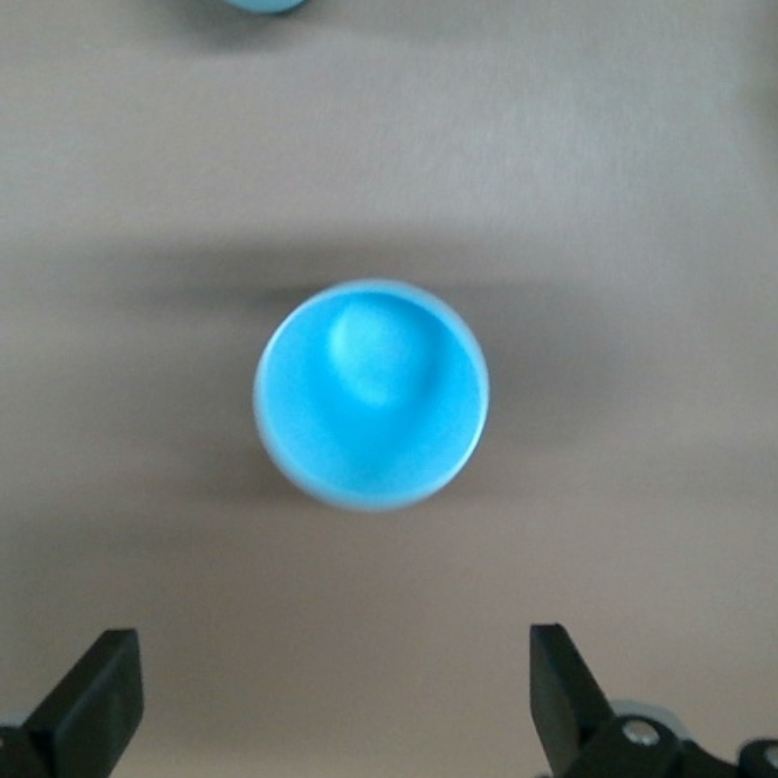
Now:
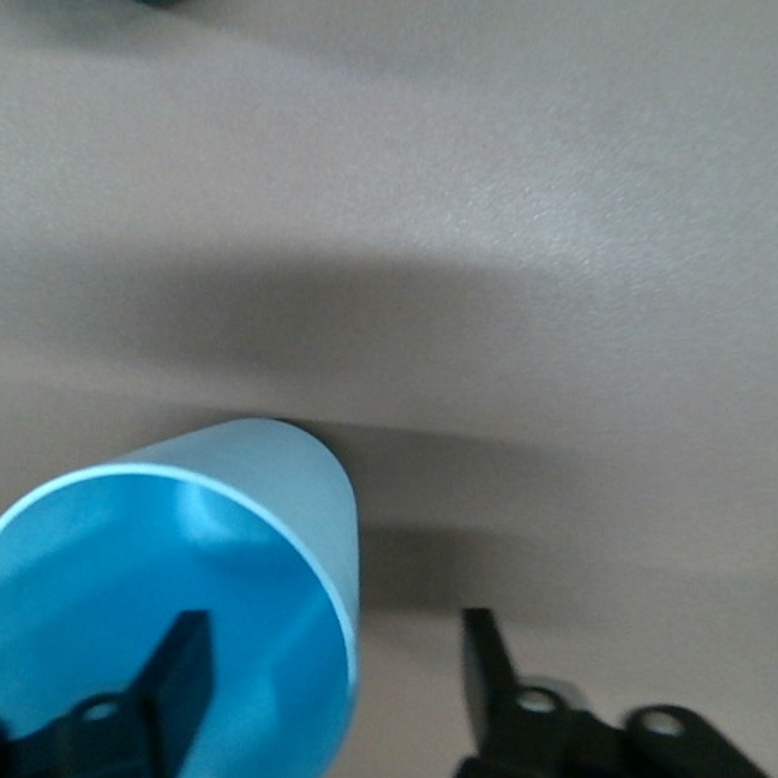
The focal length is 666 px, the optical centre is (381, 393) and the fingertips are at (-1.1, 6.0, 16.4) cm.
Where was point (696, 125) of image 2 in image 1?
[648, 46]
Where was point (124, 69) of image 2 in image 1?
[259, 62]
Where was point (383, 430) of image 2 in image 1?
[468, 284]
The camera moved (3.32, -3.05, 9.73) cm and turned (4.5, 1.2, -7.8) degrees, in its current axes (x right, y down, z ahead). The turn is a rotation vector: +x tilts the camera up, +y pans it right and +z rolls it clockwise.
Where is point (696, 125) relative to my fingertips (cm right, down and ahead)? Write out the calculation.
In image 1: (648, 46)
Lens distortion: small, but the shift is too small to rely on once the turn is undone
Depth ≈ 17.2 cm
Right of the camera = (x − centre x) × depth / focal length = (696 − 381) × 17.2 / 666 = 8.1 cm
Down from the camera = (y − centre y) × depth / focal length = (125 − 393) × 17.2 / 666 = -6.9 cm
Offset = (right, down, depth) − fingertips = (8.1, -6.9, 17.2) − (-1.1, 6.0, 16.4) = (9.2, -12.9, 0.8) cm
Would closing now pinch that exact spot? no
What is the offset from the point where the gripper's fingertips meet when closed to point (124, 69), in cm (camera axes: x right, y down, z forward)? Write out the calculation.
In image 1: (259, 62)
Lens distortion: small
Without the rotation = (259, 62) rotated by (-4.5, -1.2, 7.8) degrees = (290, 110)
Disparity in x = 290 − 124 = 166 px
Pixels from centre = 290 − 381 = -91 px
Depth = (focal length × move right − pixels from centre × move ahead) / disparity = (666 × 3.32 − (-91) × 9.73) / 166 = (2211.12 − (-885.43)) / 166 = 3096.55 / 166 = 18.7 cm
Right of the camera = (x − centre x) × depth / focal length = (124 − 381) × 18.7 / 666 = -7.2 cm
Down from the camera = (y − centre y) × depth / focal length = (69 − 393) × 18.7 / 666 = -9.1 cm
Offset = (right, down, depth) − fingertips = (-7.2, -9.1, 18.7) − (-1.1, 6.0, 16.4) = (-6.1, -15.1, 2.3) cm
Would closing now pinch that exact spot? no
